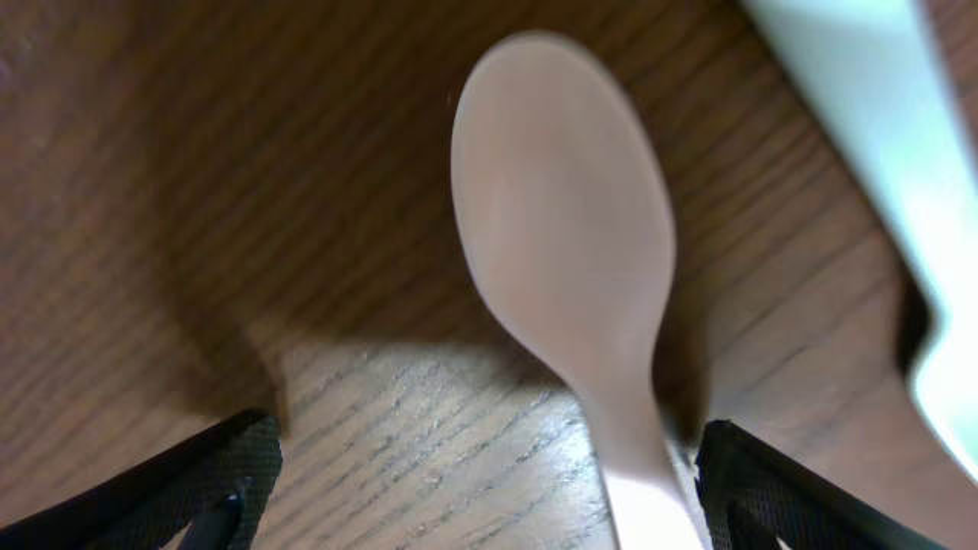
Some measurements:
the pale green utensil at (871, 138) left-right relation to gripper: right
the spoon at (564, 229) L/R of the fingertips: right
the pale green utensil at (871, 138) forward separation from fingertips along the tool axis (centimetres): 1
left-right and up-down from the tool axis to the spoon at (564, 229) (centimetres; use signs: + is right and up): 1, 4
